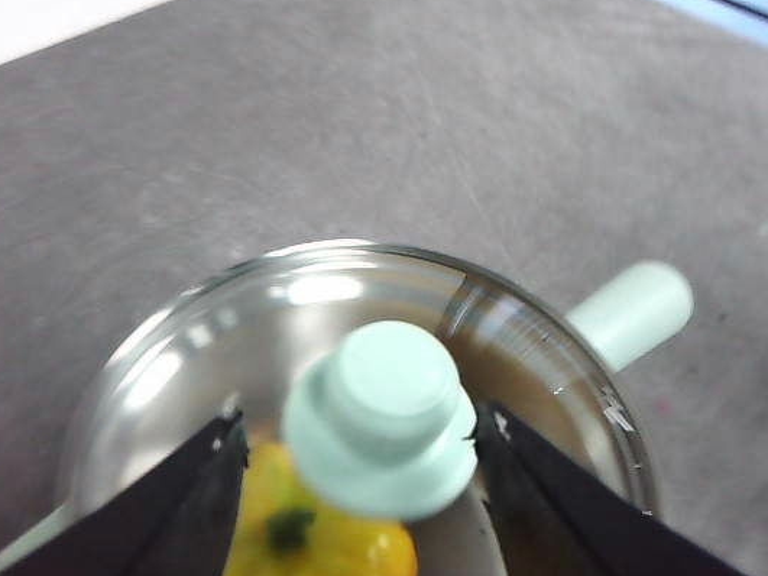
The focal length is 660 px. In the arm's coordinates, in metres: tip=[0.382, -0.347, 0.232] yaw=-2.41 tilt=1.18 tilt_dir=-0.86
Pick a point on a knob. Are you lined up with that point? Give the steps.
Knob: pixel (382, 421)
Going straight down, the gripper lands at: (360, 532)
Gap right in the image ≈ 0.004 m
Gap up in the image ≈ 0.012 m
Image right, in the arm's axes = (cos(yaw), sin(yaw)) = (cos(-2.41), sin(-2.41)) = (-0.744, -0.668)
Image up, in the arm's axes = (-sin(yaw), cos(yaw)) = (0.668, -0.744)
Move = gap right · image right + gap up · image up = 0.004 · (-0.744, -0.668) + 0.012 · (0.668, -0.744) = (0.005, -0.012) m
New position = tip + move = (0.382, -0.347) + (0.005, -0.012) = (0.387, -0.359) m
Length of the move = √(0.005² + (-0.012)²) = 0.013 m
Lined up (within 0.02 m)? 0.013 < 0.02, so yes
